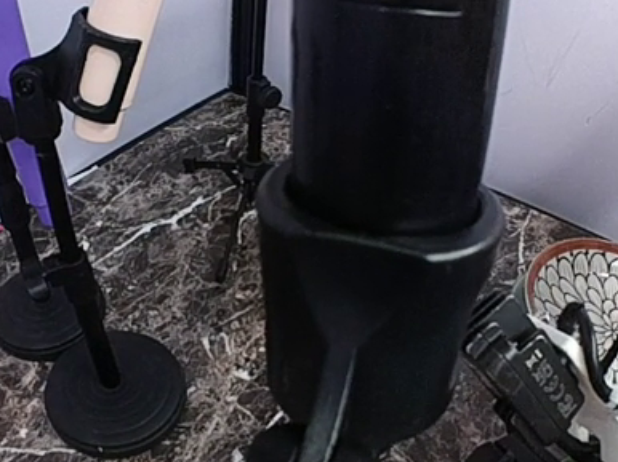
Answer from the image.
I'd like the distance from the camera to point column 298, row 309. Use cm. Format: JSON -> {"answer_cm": 8.6}
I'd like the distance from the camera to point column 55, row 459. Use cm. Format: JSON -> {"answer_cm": 35.3}
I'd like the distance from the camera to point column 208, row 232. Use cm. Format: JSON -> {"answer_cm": 56.4}
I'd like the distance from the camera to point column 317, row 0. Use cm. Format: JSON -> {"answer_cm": 6.5}
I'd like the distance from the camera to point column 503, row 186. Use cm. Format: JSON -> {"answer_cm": 74.1}
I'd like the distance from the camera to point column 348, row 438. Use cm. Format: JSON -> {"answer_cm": 8.7}
